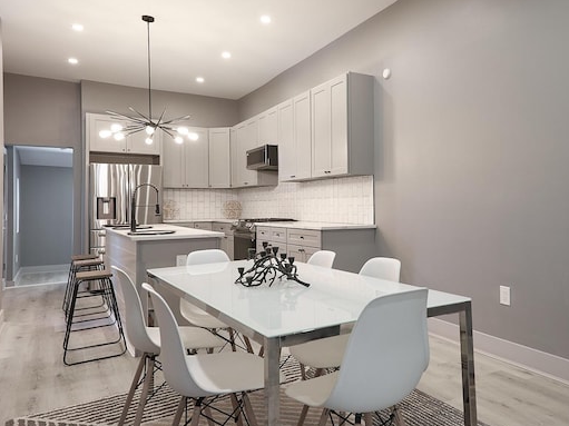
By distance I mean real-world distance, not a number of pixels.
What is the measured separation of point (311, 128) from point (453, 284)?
2301 millimetres

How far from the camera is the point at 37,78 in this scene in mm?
6170

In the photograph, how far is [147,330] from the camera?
80.2 inches

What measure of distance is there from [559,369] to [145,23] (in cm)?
468

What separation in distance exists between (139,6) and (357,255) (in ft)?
10.4

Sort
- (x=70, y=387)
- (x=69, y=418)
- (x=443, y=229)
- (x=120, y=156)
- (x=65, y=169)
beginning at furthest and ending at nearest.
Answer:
(x=65, y=169), (x=120, y=156), (x=443, y=229), (x=70, y=387), (x=69, y=418)

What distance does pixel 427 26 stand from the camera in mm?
3660

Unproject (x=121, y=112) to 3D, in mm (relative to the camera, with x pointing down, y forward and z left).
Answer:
(-1517, 6483, 2458)

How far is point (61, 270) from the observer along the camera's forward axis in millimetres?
7999

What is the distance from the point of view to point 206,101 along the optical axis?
23.5 feet

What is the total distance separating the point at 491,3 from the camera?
3099mm

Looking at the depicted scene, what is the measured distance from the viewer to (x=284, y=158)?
210 inches

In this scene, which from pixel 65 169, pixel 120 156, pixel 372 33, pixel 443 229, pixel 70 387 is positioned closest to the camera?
pixel 70 387

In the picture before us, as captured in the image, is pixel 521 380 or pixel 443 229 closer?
pixel 521 380

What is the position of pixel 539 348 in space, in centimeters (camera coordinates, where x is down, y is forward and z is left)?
(91, 280, -172)

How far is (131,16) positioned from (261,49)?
1.53 m

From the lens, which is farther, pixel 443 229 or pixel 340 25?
pixel 340 25

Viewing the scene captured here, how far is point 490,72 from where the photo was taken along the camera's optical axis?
312 cm

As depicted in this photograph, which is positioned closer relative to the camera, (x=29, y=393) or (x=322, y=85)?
(x=29, y=393)

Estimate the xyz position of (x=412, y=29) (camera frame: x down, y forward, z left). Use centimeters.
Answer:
(-166, 381, -116)

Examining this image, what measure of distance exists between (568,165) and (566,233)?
428mm

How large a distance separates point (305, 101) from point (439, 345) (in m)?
2.94

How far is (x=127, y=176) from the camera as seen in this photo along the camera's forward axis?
19.9ft
